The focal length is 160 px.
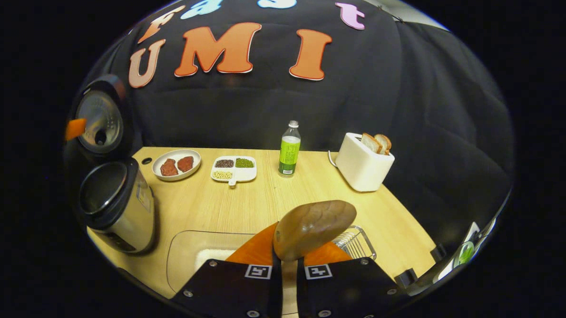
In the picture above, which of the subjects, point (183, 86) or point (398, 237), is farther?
point (183, 86)

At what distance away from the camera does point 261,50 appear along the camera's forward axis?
1.560 ft

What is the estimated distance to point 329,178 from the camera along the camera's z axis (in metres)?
0.538

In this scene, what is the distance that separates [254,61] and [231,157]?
1.528 ft

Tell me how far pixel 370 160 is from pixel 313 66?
0.501m

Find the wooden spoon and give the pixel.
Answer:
(314, 228)

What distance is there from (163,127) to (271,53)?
635mm

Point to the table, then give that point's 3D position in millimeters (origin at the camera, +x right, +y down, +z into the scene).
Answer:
(399, 221), at (361, 222, 332)

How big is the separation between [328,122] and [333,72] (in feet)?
0.920

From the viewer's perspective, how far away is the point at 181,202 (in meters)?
0.348

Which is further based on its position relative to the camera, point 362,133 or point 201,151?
point 362,133

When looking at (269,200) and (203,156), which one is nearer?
(269,200)

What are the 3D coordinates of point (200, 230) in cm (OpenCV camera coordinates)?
(-19.3, 18.8, 28.1)

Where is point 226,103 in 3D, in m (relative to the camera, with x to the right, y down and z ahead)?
(-0.246, -0.270, 0.590)

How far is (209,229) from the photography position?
288mm

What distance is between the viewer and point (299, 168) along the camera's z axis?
0.582 meters

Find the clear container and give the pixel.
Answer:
[194,254]

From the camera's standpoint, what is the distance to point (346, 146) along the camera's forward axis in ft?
1.823

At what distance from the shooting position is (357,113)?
68.4 centimetres

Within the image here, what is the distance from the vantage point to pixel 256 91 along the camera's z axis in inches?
22.86

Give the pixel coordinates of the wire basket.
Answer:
(356,242)
